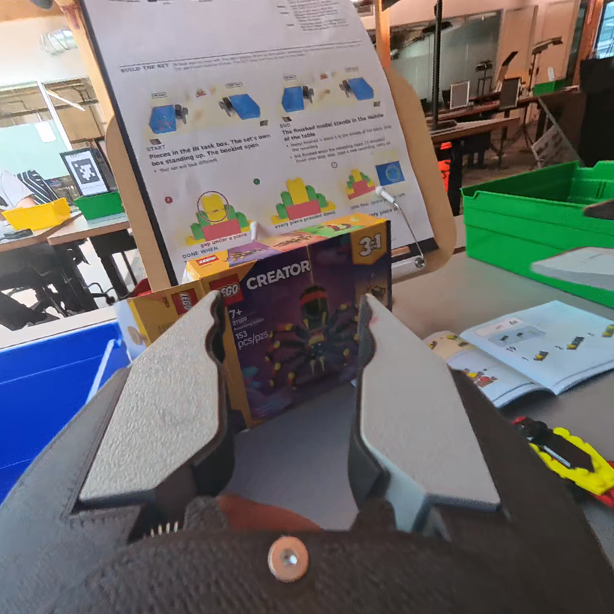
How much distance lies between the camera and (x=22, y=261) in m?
1.490

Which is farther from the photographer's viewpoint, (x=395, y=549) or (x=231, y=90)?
(x=231, y=90)

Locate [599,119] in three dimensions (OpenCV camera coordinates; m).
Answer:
(0.608, -0.386, 0.749)

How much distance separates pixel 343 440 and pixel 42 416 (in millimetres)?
252

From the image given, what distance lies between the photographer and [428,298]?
0.442 meters

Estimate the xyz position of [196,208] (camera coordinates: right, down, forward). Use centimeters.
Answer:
(-10.6, -9.3, 32.2)

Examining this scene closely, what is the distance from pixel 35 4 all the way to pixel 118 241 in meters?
5.898

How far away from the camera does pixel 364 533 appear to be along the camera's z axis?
0.051 m

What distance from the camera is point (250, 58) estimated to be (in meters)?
0.355

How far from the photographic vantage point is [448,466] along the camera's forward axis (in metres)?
0.066

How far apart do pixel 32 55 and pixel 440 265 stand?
23.656 feet

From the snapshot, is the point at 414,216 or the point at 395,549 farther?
the point at 414,216

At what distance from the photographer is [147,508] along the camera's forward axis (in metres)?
0.058

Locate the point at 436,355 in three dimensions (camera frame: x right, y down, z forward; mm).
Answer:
(37, 15, 97)

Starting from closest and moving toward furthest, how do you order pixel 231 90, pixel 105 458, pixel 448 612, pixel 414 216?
pixel 448 612
pixel 105 458
pixel 231 90
pixel 414 216

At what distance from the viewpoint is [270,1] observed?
0.387 metres

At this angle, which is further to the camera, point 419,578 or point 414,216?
point 414,216

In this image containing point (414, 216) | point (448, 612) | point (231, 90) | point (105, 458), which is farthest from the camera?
point (414, 216)

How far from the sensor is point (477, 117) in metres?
4.638

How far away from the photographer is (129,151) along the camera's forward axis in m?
0.307

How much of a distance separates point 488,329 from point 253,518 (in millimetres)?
313

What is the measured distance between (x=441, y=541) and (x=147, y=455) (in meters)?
0.056
